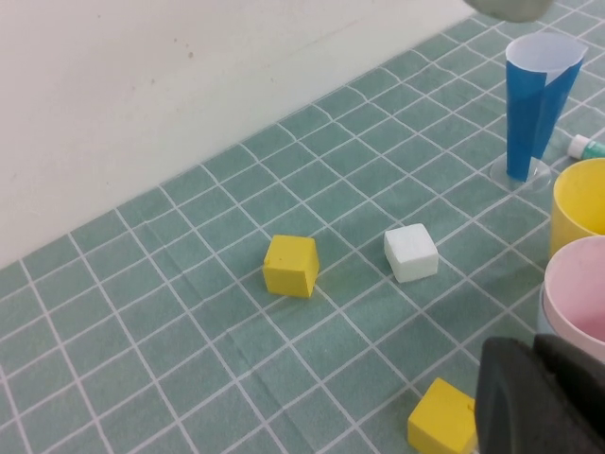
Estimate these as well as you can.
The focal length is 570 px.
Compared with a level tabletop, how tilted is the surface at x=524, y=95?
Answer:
Approximately 83 degrees.
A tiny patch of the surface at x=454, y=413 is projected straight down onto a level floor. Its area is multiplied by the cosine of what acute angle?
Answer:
Approximately 1 degree.
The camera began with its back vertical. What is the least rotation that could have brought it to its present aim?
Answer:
Approximately 44 degrees.
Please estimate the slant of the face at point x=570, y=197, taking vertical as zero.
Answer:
Approximately 10 degrees.
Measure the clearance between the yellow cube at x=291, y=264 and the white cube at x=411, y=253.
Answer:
Approximately 54 mm.
